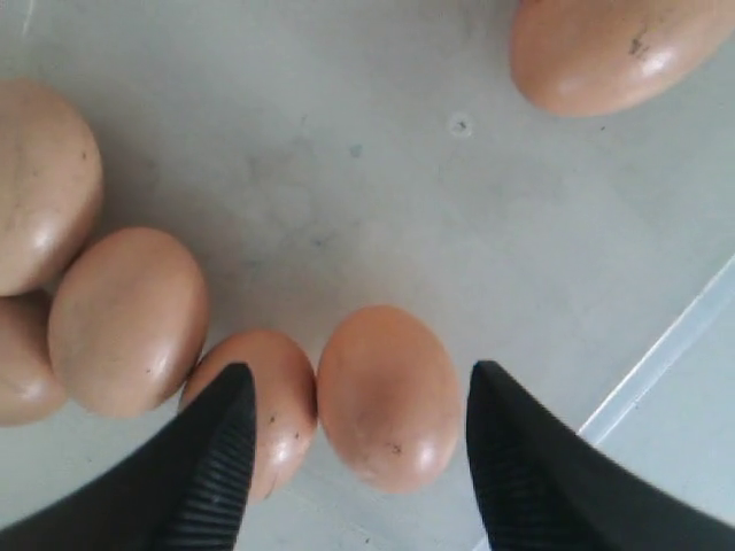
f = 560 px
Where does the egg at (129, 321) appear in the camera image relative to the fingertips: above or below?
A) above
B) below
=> A
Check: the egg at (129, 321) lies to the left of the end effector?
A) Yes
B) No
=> A
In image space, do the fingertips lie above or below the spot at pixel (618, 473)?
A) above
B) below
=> A
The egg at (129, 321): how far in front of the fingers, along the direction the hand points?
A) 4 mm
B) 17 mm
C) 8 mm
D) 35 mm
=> D
